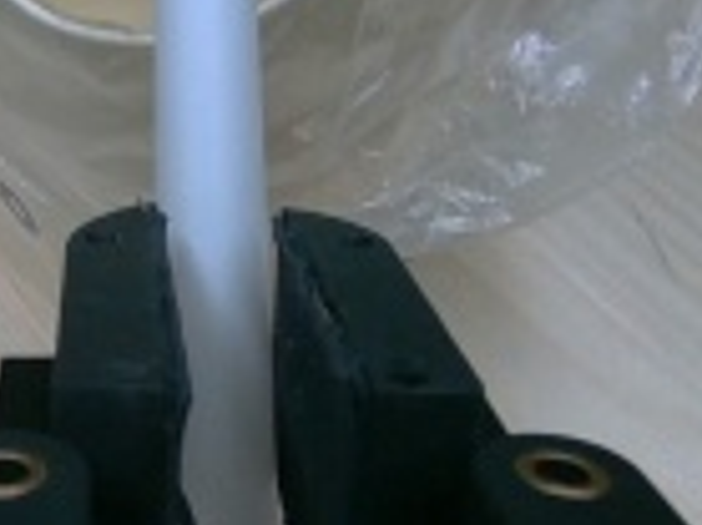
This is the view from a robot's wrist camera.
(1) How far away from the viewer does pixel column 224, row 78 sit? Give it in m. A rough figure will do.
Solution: 0.11
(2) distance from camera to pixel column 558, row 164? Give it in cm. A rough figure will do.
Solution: 22
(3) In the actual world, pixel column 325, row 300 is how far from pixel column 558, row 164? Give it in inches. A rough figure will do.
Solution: 5
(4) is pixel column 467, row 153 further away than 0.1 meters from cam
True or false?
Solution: True
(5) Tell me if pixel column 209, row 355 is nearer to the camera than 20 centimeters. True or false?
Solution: True
